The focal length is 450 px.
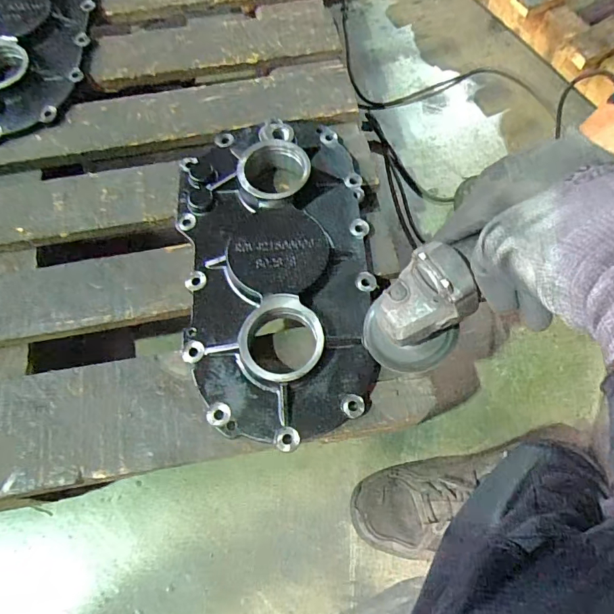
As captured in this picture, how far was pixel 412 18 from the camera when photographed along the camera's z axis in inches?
35.14

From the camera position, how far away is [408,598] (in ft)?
1.75

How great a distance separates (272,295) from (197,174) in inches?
8.07

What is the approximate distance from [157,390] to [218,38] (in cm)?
52.6

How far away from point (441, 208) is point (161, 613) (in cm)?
67.6

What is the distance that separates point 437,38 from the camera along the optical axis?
2.870 ft

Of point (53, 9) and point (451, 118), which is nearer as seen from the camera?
point (53, 9)

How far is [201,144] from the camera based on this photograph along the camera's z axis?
619 mm

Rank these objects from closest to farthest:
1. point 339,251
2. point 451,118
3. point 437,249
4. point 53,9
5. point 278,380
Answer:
point 437,249 → point 278,380 → point 339,251 → point 53,9 → point 451,118

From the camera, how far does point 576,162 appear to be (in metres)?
0.34

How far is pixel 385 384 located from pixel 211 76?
50.4 centimetres

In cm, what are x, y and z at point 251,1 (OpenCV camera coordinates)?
(-8.9, -49.3, 72.7)

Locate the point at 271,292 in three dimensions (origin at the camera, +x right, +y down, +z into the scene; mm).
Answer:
(-38, -16, 484)

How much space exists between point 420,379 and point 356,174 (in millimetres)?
267

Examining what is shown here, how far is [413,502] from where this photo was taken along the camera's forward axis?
1.680ft

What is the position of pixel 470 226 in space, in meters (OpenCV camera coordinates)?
(0.143, -0.070, 0.393)

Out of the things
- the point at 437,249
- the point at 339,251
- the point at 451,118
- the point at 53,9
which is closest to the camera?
the point at 437,249

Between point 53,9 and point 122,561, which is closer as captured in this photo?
point 122,561

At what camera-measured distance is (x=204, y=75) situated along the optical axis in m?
0.66

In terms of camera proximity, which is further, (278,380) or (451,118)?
(451,118)

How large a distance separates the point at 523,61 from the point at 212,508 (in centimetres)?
92.7

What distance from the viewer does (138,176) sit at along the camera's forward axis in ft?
1.93

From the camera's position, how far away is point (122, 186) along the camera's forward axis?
1.913 ft
